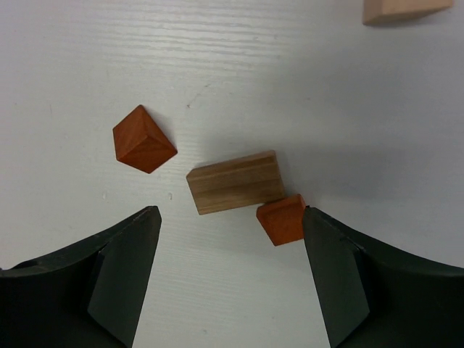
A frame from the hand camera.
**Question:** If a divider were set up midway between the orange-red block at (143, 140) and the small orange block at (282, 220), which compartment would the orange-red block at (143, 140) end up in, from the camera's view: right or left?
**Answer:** Left

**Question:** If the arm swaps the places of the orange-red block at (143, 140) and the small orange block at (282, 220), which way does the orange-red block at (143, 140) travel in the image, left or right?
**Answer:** Right

